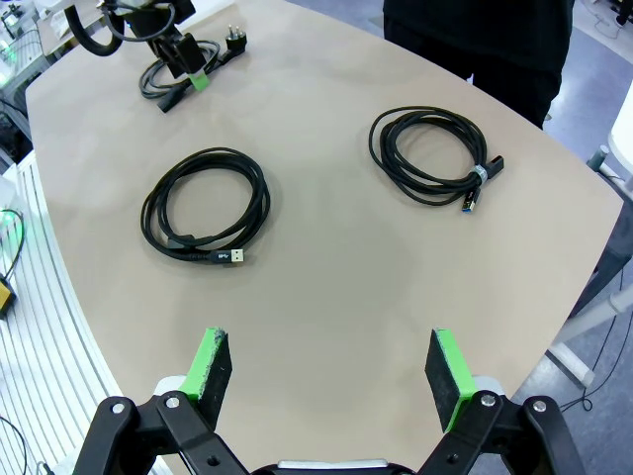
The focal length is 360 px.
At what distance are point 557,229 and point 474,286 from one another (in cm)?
13.3

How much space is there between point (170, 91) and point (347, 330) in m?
0.446

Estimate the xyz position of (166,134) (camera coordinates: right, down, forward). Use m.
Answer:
(-0.222, -0.165, 0.477)

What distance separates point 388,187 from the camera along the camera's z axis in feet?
1.277

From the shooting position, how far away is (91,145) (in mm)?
498

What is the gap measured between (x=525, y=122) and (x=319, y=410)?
44.3 centimetres

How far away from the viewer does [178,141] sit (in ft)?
1.529

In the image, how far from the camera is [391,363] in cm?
30.6

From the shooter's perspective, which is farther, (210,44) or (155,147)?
(210,44)

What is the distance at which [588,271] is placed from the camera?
0.315 metres

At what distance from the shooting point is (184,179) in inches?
16.95

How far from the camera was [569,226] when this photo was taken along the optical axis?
342 millimetres

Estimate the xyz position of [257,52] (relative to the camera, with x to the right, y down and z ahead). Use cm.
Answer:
(-10.2, -33.0, 54.3)

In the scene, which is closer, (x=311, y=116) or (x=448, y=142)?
(x=448, y=142)

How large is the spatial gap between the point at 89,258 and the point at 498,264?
1.588ft

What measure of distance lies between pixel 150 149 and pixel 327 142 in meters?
0.257

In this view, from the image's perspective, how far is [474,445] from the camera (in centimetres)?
7.1

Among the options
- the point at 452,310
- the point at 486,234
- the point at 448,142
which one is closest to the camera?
the point at 452,310

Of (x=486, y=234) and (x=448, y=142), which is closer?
(x=486, y=234)

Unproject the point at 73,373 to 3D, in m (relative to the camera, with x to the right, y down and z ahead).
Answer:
(-0.411, 0.214, 0.477)

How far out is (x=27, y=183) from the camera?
2.346 ft

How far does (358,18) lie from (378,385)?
2.543 meters

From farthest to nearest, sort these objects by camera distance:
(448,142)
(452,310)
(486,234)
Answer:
1. (448,142)
2. (486,234)
3. (452,310)
